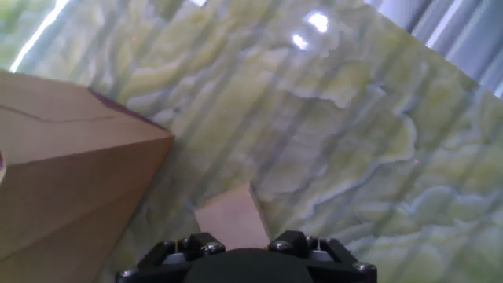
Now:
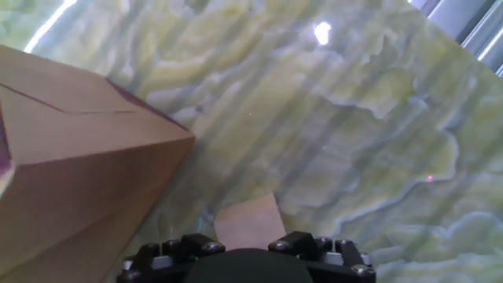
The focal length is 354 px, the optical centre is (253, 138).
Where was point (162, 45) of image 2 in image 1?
[137, 54]
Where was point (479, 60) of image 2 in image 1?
[428, 46]
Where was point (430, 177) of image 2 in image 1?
[392, 158]
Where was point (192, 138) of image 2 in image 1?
[172, 137]
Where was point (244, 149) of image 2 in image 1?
[220, 144]
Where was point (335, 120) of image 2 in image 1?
[301, 112]
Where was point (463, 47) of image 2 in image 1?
[413, 35]
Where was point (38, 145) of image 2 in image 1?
[23, 149]
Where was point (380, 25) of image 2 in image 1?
[336, 21]
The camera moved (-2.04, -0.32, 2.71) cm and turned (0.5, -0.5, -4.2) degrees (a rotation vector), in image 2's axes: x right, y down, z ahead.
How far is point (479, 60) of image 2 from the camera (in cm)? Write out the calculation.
In image 1: (428, 46)
Lens distortion: small
With the camera's turn undone = (428, 46) rotated by (-0.5, 0.5, 4.2) degrees = (438, 62)
Parallax in x = 438 - 479 = -41 px
Pixels from centre = 438 - 253 = 185 px
Depth = (focal length * move right - pixels from centre * move ahead) / parallax = (354 * (-2.04) - 185 * 2.71) / (-41) = (-722.16 - 501.35) / (-41) = -1223.51 / (-41) = 29.8 cm
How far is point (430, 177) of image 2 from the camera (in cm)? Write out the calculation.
In image 1: (392, 158)
Lens distortion: small
With the camera's turn undone = (392, 158) rotated by (-0.5, 0.5, 4.2) degrees = (394, 171)
Parallax in x = 394 - 430 = -36 px
Pixels from centre = 394 - 253 = 141 px
Depth = (focal length * move right - pixels from centre * move ahead) / parallax = (354 * (-2.04) - 141 * 2.71) / (-36) = (-722.16 - 382.11) / (-36) = -1104.27 / (-36) = 30.7 cm
